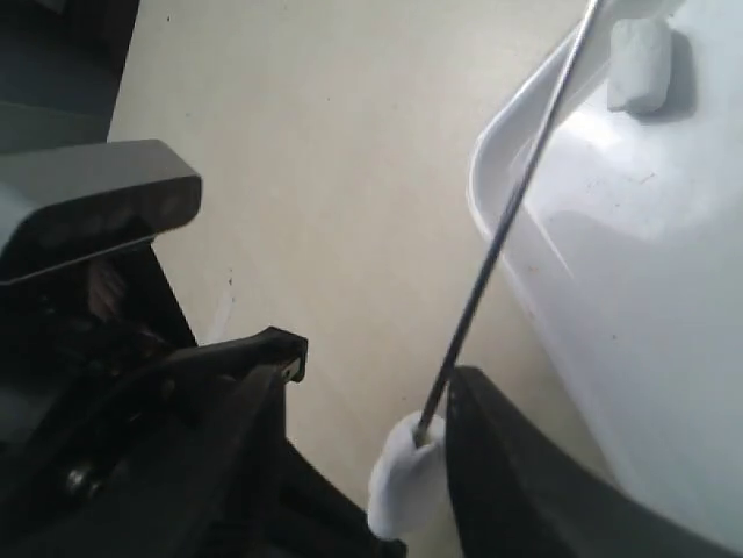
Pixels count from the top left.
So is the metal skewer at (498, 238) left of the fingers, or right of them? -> right
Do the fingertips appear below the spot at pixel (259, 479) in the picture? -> no
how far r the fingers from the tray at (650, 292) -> 114 mm
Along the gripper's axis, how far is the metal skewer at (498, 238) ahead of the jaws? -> 108 mm
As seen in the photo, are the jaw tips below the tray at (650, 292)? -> yes
